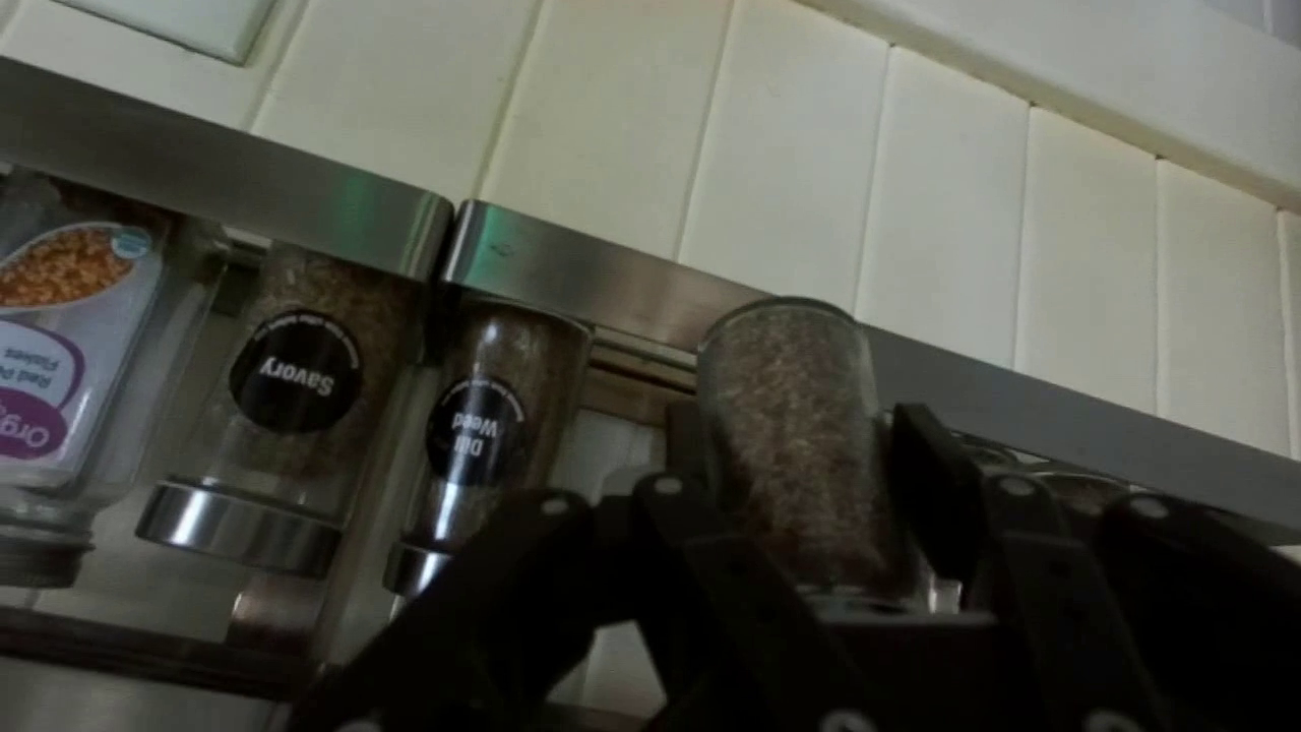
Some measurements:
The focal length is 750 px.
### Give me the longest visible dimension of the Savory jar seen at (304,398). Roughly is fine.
approx. 76 millimetres

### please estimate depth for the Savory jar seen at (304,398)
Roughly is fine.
approx. 181 millimetres

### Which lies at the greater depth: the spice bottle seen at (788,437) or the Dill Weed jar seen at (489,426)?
the Dill Weed jar

